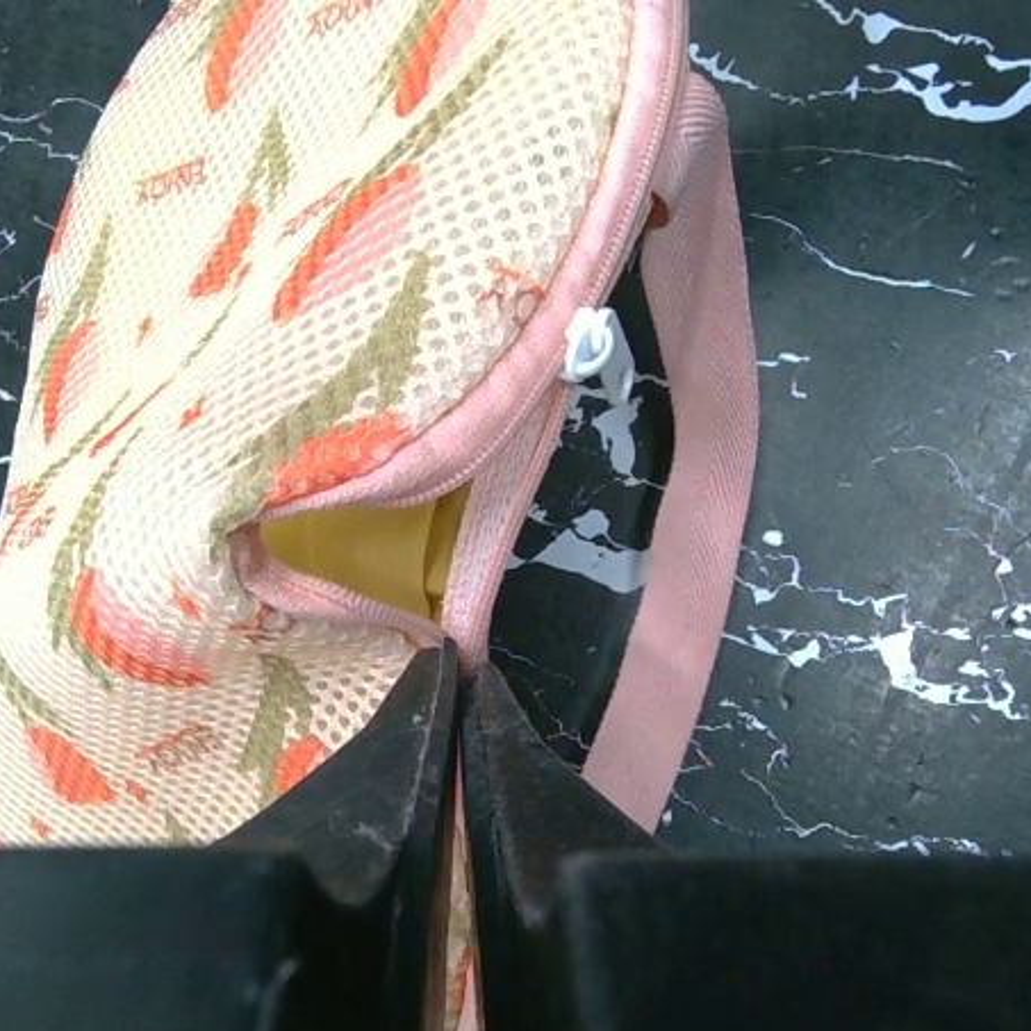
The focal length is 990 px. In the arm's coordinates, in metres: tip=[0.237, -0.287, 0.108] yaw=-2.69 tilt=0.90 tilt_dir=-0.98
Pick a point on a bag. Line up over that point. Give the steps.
Bag: pixel (385, 171)
Spot straight below the gripper: (535, 638)
Offset right in the image ≈ -0.010 m
Offset up in the image ≈ 0.075 m
Image right, in the arm's axes = (cos(yaw), sin(yaw)) = (cos(-2.69), sin(-2.69)) = (-0.900, -0.436)
Image up, in the arm's axes = (-sin(yaw), cos(yaw)) = (0.436, -0.900)
Move = offset right × image right + offset up × image up = -0.010 × (-0.900, -0.436) + 0.075 × (0.436, -0.900) = (0.042, -0.063) m
Goal = tip + move = (0.237, -0.287) + (0.042, -0.063) = (0.279, -0.350) m
Distance to move = √(0.042² + (-0.063)²) = 0.076 m
Lined up already (within 0.02 m)? 0.076 ≥ 0.02, so no
